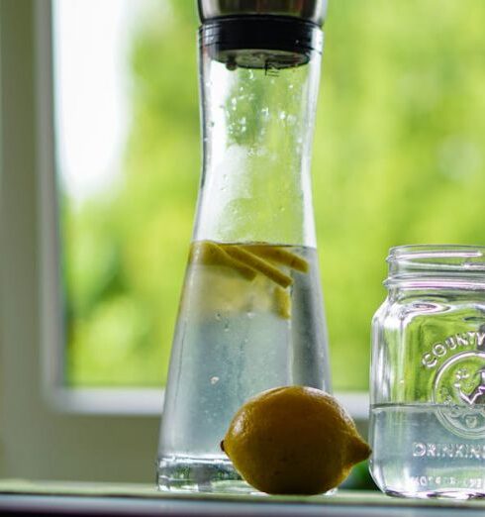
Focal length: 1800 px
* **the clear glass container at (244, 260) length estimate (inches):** 10
